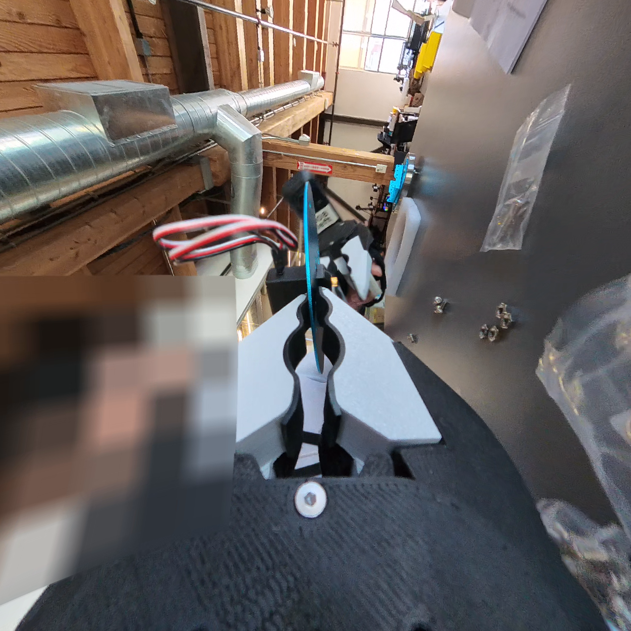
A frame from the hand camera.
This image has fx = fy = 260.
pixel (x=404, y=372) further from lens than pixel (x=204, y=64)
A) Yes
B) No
B
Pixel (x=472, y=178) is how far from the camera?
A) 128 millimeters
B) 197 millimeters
B
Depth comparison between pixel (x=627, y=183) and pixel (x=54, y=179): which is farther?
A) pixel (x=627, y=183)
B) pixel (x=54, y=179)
B
